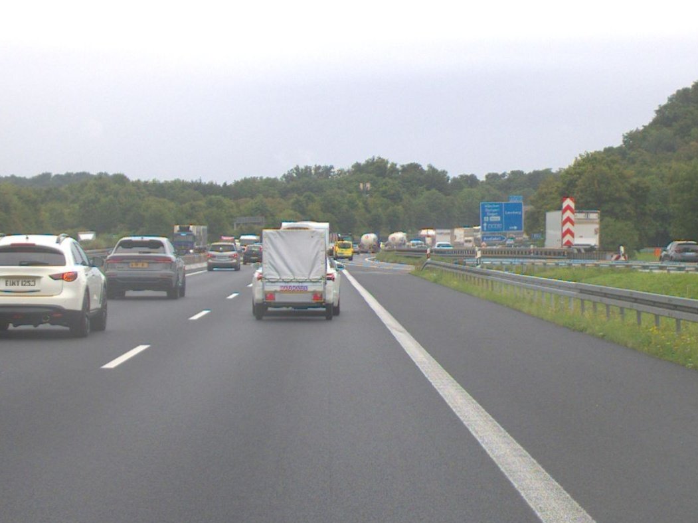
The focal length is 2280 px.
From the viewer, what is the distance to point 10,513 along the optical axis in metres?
12.5

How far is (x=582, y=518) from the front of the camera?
12.6m

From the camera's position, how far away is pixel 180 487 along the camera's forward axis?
560 inches

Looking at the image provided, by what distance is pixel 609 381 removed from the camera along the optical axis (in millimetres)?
24927

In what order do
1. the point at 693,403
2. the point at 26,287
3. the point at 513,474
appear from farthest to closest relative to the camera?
the point at 26,287
the point at 693,403
the point at 513,474

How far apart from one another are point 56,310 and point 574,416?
16.3 m

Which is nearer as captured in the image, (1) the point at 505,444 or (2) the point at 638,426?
(1) the point at 505,444

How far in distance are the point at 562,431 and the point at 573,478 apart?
3440 mm

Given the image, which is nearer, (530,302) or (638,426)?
(638,426)

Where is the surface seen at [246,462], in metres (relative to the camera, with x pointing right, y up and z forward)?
(-0.71, -1.39, 15.76)

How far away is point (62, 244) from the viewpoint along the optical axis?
115ft

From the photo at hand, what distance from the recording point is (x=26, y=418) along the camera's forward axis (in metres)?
19.2

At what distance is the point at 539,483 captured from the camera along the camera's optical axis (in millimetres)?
14372

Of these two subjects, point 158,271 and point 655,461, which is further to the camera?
point 158,271

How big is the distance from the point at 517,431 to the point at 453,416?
60.4 inches

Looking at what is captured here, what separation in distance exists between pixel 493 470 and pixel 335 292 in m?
28.7

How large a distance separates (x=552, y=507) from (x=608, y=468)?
6.76 feet

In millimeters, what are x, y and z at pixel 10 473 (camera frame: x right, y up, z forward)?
(-2205, -1373, 14807)

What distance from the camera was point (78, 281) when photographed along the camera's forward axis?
34900 mm

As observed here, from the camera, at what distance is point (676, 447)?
1688 cm

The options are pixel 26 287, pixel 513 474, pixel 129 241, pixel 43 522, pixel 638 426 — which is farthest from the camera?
pixel 129 241

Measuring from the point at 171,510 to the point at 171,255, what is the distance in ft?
157

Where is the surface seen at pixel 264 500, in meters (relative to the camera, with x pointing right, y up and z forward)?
(-0.49, -1.39, 13.27)
